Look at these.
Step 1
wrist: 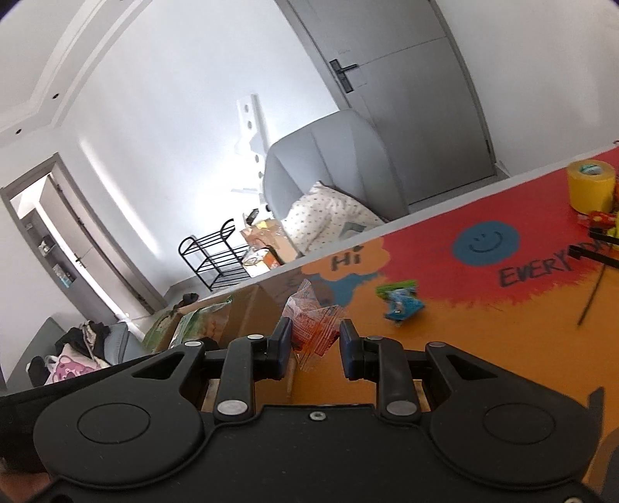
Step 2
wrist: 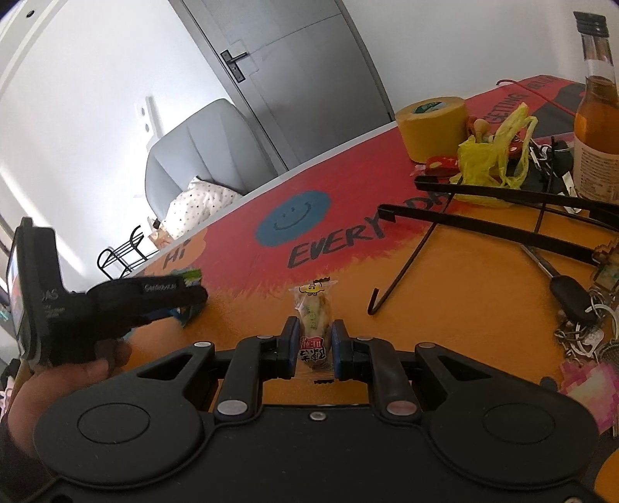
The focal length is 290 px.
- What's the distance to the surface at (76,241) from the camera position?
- approximately 192.8 cm
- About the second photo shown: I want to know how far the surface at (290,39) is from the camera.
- approximately 135.5 cm
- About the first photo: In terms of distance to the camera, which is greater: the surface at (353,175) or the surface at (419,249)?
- the surface at (353,175)
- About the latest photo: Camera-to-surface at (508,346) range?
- approximately 12.6 cm
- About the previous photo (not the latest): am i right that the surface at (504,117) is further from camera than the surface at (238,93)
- no
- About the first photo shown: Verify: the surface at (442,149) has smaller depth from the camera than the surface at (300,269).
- no
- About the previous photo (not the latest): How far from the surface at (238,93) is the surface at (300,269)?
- approximately 165.4 cm
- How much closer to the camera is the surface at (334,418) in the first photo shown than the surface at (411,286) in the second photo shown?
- 13.2 cm
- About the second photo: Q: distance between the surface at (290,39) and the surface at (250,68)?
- approximately 30.2 cm
